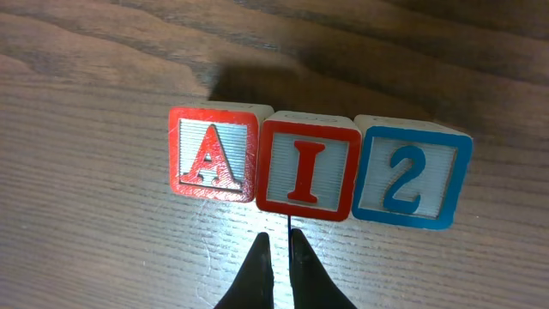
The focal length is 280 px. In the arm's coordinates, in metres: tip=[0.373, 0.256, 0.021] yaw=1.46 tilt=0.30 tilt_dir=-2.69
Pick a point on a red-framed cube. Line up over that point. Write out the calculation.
Red-framed cube: pixel (310, 142)
Where the gripper would land: (282, 220)
Error right in the image ≈ 0.012 m
Error up in the image ≈ 0.040 m
Image right, in the arm's axes = (cos(yaw), sin(yaw)) = (cos(1.46), sin(1.46)) = (0.111, 0.994)
Image up, in the arm's axes = (-sin(yaw), cos(yaw)) = (-0.994, 0.111)
Move = error right * image right + error up * image up = 0.012 * (0.111, 0.994) + 0.040 * (-0.994, 0.111) = (-0.038, 0.016) m
New position = tip + move = (0.373, 0.256) + (-0.038, 0.016) = (0.335, 0.272) m
Distance to move = sqrt((-0.038)^2 + 0.016^2) = 0.041 m
Lined up already (within 0.02 m)? 0.041 >= 0.02, so no
